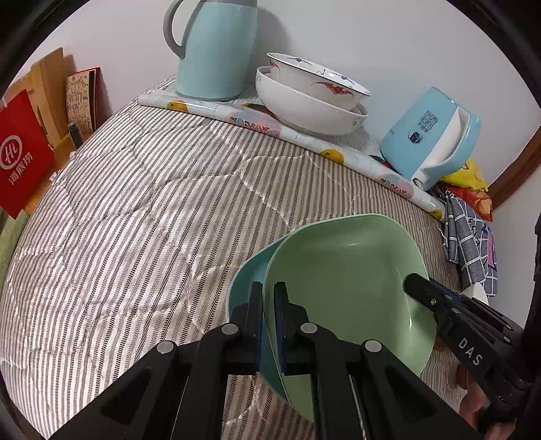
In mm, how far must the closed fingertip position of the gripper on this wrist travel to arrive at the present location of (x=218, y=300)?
55

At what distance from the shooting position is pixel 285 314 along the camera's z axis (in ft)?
0.294

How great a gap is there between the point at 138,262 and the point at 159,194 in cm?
7.7

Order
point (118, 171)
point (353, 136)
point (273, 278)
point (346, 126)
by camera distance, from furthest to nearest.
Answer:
1. point (353, 136)
2. point (346, 126)
3. point (118, 171)
4. point (273, 278)

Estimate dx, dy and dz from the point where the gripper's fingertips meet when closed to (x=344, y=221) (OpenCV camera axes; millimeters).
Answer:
(57, -45, 15)

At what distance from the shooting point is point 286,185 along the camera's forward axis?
0.242 meters

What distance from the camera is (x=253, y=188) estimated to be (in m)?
0.228

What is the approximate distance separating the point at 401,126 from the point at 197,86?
0.370m

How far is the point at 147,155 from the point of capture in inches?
8.37

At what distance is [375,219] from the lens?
5.88 inches

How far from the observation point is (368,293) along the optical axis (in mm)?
153

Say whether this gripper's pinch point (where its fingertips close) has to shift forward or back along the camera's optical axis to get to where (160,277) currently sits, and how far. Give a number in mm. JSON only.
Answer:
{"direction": "forward", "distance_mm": 28}

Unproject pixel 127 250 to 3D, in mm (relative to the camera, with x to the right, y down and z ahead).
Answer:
(-127, 14, 159)

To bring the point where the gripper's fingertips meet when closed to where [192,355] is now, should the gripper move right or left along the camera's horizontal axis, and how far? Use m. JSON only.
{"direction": "left", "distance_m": 0.029}

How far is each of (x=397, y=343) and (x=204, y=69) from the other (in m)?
0.422

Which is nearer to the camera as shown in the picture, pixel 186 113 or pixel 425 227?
pixel 186 113

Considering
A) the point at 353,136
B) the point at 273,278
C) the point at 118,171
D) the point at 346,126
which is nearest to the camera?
the point at 273,278

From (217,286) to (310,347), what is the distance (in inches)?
4.47

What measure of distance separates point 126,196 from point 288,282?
0.185 m

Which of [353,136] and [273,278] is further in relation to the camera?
[353,136]

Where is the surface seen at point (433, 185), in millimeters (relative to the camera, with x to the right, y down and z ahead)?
(345, -105, 321)

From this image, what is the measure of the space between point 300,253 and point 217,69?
1.005 feet

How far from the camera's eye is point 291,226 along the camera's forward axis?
21.7 centimetres

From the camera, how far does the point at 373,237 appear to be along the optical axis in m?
0.159

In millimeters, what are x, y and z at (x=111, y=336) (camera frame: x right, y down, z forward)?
(-129, 84, 121)

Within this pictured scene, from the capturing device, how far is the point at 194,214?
0.195 meters

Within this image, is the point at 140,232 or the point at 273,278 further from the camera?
the point at 140,232
